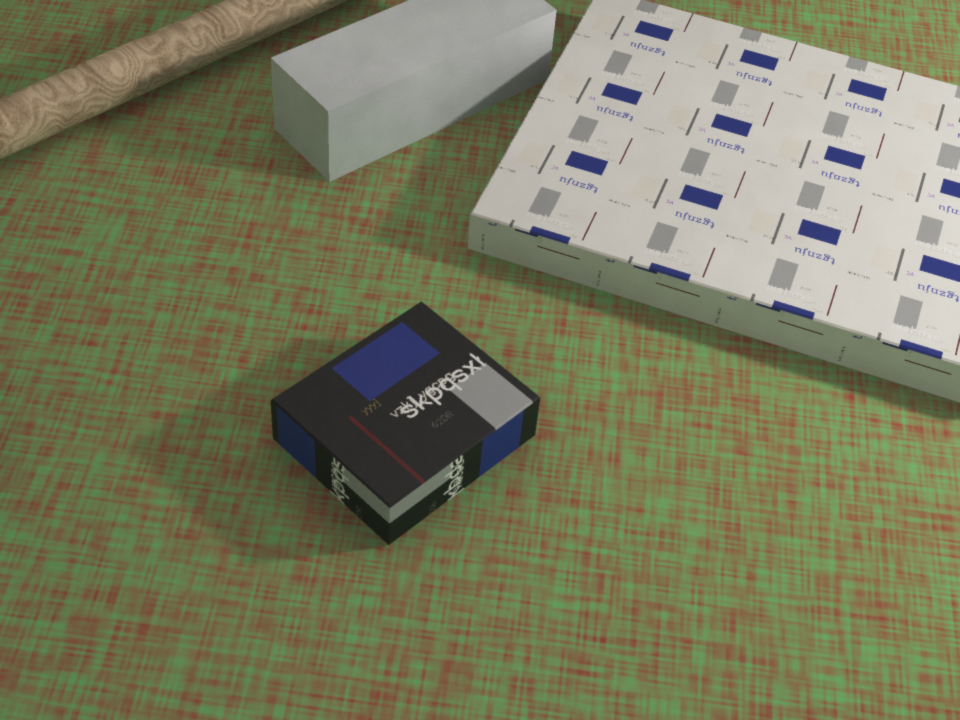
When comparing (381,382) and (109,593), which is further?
(381,382)

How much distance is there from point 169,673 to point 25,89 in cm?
30.8

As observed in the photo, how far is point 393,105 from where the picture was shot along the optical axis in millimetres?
712

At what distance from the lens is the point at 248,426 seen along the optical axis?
24.35 inches

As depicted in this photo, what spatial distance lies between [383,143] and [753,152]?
0.573 feet

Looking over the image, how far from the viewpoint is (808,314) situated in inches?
25.49

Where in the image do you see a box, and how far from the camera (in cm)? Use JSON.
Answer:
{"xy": [404, 420], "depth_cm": 59.2}

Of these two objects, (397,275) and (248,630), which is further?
(397,275)

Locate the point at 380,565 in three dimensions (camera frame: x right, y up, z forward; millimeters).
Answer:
(-38, -78, 579)

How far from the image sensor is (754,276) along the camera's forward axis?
0.661 metres

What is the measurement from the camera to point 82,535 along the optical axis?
0.579m

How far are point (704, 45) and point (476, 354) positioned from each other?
0.803 ft

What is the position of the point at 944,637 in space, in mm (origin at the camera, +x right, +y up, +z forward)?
(175, -104, 573)

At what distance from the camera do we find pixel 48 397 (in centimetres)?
62.2

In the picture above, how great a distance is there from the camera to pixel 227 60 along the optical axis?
772 mm

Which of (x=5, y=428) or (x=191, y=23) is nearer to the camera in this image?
(x=5, y=428)

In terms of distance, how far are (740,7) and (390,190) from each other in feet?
0.798

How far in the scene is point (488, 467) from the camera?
0.609 metres
